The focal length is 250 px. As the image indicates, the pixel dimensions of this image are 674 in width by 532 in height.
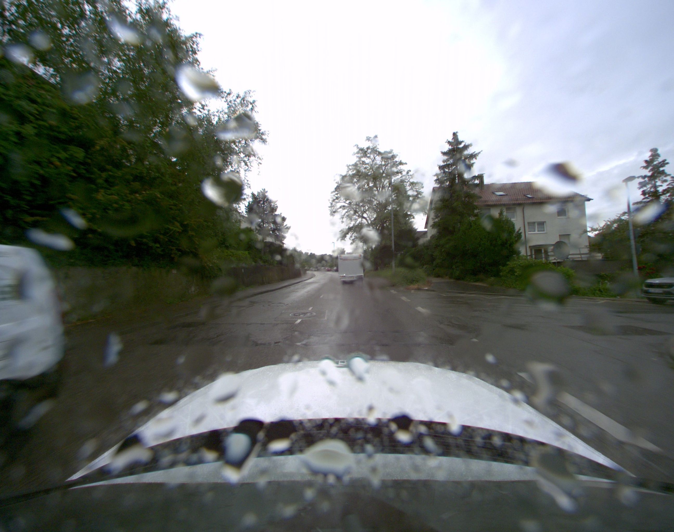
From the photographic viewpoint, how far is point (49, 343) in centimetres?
225

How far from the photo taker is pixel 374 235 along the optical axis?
31002mm

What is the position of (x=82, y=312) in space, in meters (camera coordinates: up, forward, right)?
(-0.48, 2.58, -2.66)

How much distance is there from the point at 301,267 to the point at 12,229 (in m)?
44.0

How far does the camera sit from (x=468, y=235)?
17.7 metres

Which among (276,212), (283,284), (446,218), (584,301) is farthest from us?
(276,212)

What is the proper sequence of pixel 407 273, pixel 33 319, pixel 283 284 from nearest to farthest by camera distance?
pixel 33 319
pixel 407 273
pixel 283 284

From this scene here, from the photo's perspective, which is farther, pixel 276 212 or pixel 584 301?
pixel 276 212

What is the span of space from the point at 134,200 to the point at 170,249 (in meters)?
2.97

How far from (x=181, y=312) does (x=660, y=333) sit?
12633mm

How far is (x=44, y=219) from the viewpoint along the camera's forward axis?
6.64 meters

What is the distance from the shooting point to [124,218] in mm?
7754

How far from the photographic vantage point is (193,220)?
10124 mm

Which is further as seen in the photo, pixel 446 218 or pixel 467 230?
pixel 446 218

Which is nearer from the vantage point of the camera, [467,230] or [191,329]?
[191,329]

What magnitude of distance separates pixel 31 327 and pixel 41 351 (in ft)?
0.71

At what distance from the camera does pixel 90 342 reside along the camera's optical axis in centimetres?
256

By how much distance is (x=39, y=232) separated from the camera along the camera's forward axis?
6.22 m

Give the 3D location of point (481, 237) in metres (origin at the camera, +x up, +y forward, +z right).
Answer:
(1.80, 16.99, 9.40)

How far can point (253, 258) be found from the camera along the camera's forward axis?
24746mm

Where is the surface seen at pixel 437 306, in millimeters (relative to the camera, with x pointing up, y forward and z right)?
(-1570, 9658, 3682)

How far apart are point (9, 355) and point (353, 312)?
7.06m

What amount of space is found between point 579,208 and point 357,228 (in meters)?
23.5
